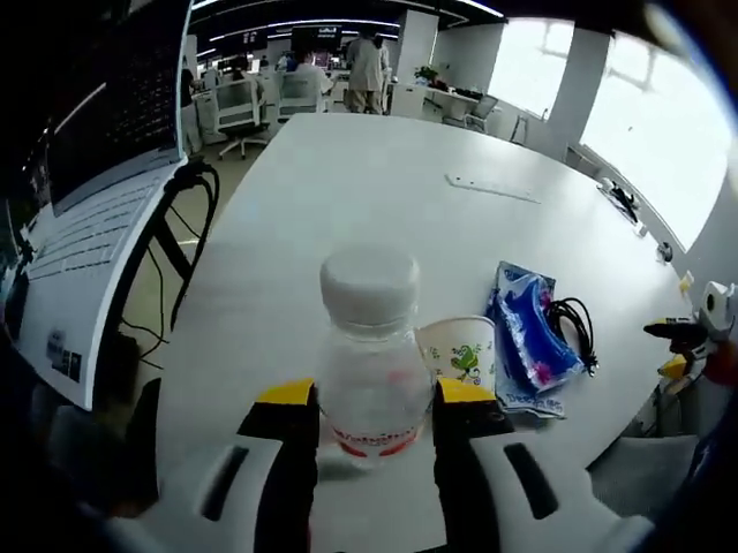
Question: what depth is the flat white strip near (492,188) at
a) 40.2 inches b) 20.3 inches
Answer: b)

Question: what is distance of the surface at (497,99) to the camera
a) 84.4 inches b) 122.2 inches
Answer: a)

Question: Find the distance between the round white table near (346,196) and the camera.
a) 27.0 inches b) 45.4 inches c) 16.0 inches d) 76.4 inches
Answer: c)

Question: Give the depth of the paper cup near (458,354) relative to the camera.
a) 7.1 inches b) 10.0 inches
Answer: a)

